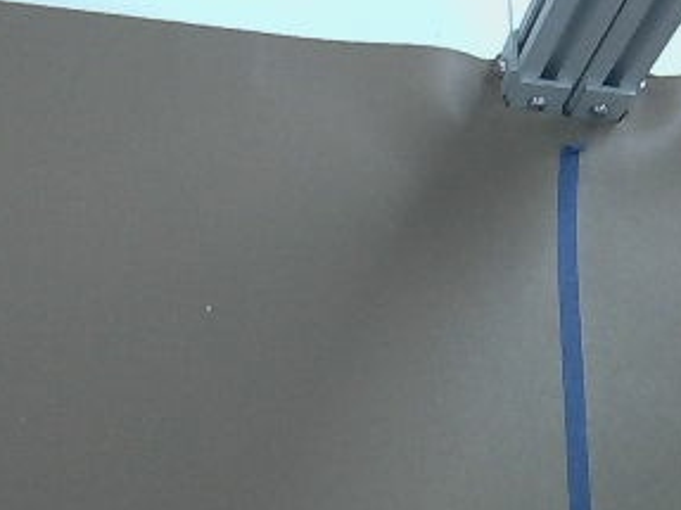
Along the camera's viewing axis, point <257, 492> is 18.2 inches out.
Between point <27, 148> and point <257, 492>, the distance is 7.7 inches.
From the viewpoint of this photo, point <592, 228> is 21.4 inches away.
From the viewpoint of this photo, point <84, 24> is 21.8 inches away.
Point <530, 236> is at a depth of 21.1 inches.
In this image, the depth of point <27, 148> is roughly 20.5 inches.
